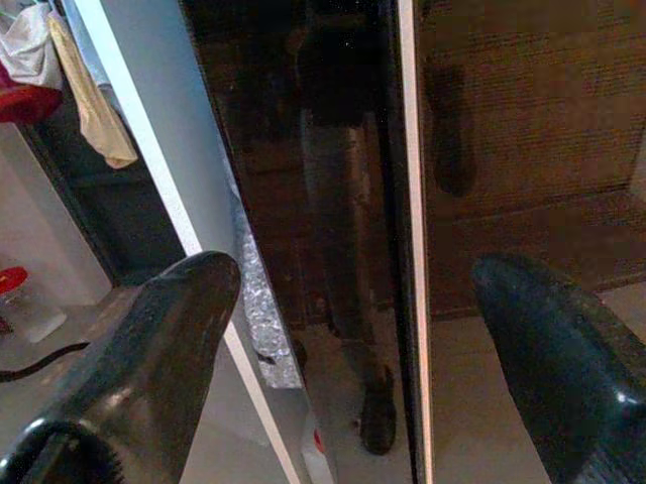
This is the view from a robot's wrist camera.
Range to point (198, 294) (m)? ~0.077 metres
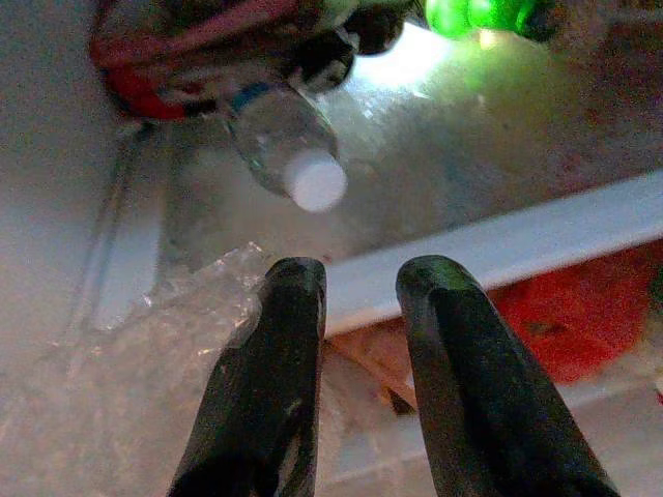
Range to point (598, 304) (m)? ~0.285 metres
